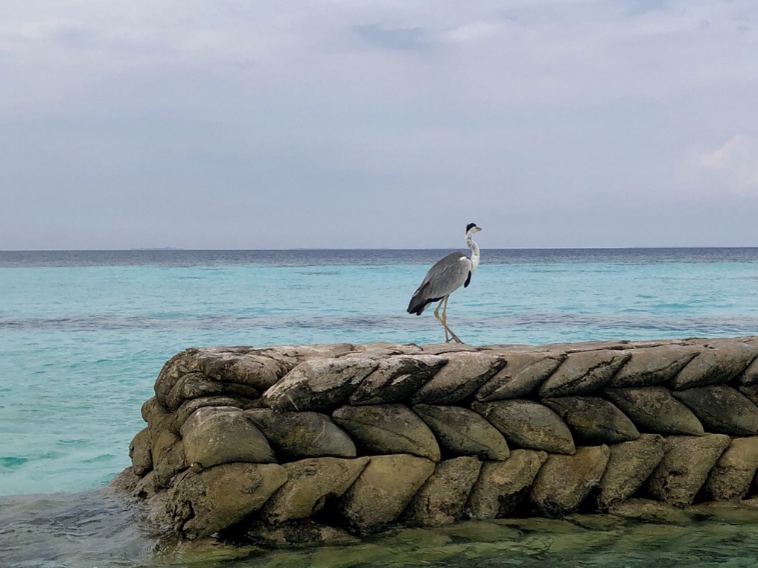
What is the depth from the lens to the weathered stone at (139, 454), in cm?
728.9
